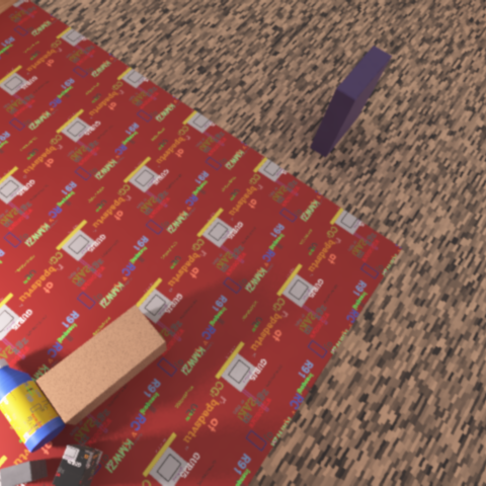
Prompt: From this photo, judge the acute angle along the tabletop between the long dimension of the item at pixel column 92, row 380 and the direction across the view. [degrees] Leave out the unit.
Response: 42

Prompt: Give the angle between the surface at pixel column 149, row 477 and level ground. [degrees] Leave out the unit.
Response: 0

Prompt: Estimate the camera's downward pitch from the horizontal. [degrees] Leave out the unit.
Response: 66

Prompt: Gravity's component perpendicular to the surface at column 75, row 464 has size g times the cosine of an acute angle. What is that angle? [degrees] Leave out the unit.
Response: 0

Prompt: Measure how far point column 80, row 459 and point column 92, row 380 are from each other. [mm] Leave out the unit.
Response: 111

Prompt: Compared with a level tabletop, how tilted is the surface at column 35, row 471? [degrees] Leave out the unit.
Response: 89

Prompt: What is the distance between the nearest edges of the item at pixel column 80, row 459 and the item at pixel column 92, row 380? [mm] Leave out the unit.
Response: 31

